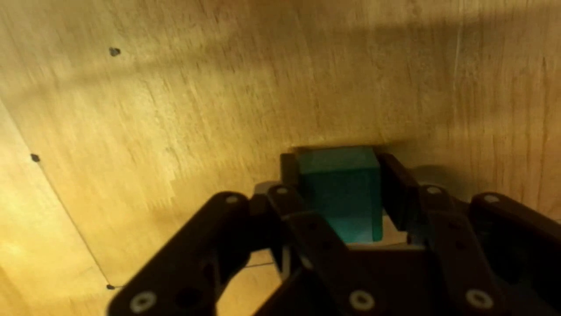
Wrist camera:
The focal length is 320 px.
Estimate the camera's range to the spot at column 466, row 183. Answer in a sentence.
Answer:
Looking through the camera, the spot at column 466, row 183 is about 17 centimeters away.
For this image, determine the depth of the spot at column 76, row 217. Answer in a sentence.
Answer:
From the viewpoint of this photo, the spot at column 76, row 217 is 21 centimeters away.
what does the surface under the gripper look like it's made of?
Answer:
it looks like wood, with visible grain.
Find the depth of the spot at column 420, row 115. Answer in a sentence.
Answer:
Looking through the camera, the spot at column 420, row 115 is about 16 centimeters away.
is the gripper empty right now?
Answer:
no, there's something held between its fingers.
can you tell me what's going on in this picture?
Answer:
a black robot gripper is holding a green block over a wooden surface that has a few dark dots and thin lines on it.
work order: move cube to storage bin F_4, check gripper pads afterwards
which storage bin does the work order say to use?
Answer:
bin F_4
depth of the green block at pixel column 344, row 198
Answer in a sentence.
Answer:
The scene depth at the green block at pixel column 344, row 198 is 15 centimeters.
